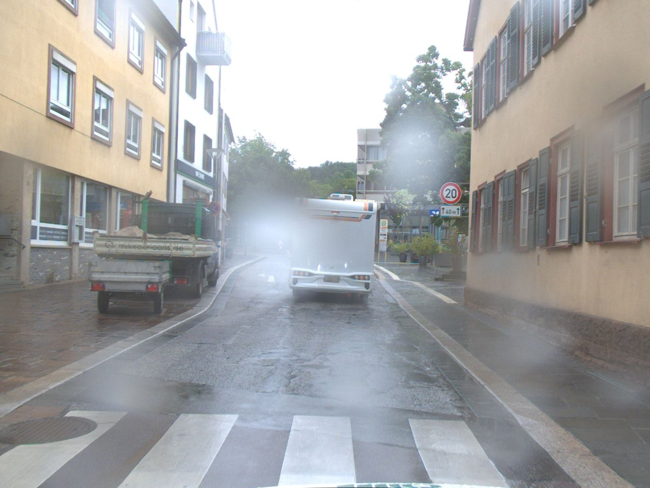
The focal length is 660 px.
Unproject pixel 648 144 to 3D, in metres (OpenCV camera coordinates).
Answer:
(3.55, -1.04, 7.05)

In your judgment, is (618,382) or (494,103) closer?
(618,382)

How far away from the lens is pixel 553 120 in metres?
10.5

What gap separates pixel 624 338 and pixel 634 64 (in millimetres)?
3046

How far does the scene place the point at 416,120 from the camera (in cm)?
2489

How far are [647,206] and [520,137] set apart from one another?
19.0ft

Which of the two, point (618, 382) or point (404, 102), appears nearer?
point (618, 382)

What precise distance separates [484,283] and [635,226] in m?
7.90

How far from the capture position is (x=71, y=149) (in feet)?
66.0

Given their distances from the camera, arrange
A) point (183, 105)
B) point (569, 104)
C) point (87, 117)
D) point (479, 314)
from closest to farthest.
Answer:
point (569, 104) < point (479, 314) < point (87, 117) < point (183, 105)

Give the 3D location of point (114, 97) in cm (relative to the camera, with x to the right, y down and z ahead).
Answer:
(-740, -492, 2345)

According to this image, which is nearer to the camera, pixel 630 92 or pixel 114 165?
pixel 630 92

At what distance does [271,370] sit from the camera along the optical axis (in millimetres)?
7796

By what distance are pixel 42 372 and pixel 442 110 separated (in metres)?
20.0

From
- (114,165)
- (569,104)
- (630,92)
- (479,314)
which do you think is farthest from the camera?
(114,165)

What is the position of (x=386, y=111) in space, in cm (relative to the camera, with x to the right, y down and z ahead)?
(235, -480, 2483)

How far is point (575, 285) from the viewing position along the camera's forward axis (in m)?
9.24

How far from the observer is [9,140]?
54.6ft

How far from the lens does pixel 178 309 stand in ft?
43.1

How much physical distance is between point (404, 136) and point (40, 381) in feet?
68.8

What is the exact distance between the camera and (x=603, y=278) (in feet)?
27.1

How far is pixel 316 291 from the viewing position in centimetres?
1701

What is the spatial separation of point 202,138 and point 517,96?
24904 millimetres
